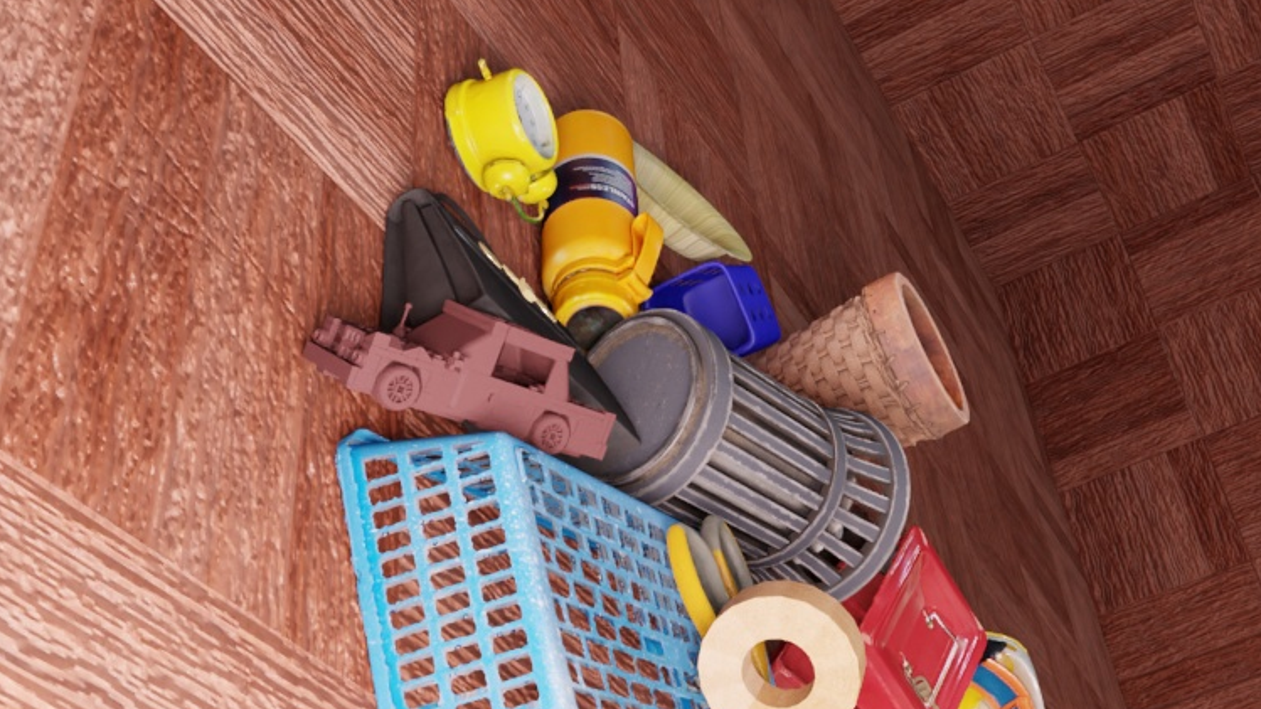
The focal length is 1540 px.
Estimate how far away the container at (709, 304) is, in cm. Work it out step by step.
Endpoints: (661, 282), (778, 341)
Real span ≈ 11.8 cm
Apparent span = √((778 − 661)² + (341 − 282)²) = 131 px
Depth = focal length × real span / apparent span = 1540 × 11.8 / 131 = 138.7 cm
